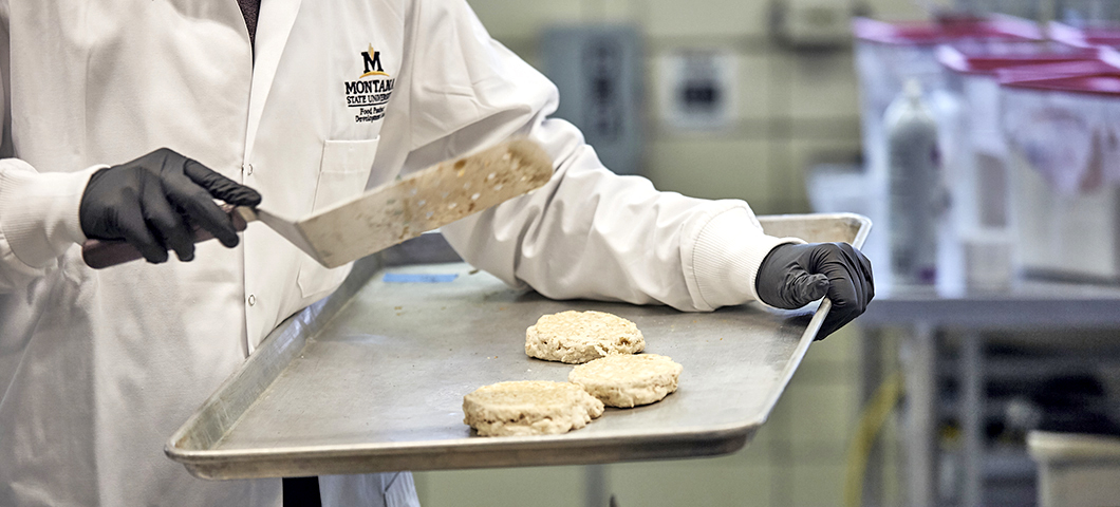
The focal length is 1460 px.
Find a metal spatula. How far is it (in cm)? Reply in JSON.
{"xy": [388, 206], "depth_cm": 99.0}
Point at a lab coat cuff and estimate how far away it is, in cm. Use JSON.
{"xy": [730, 258], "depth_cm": 120.7}
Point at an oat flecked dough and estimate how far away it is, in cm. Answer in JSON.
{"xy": [528, 409], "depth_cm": 102.3}
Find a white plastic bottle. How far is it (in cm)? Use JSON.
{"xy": [913, 187], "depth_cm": 192.0}
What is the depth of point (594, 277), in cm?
130.0
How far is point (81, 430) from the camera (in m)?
1.140
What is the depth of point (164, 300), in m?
1.132
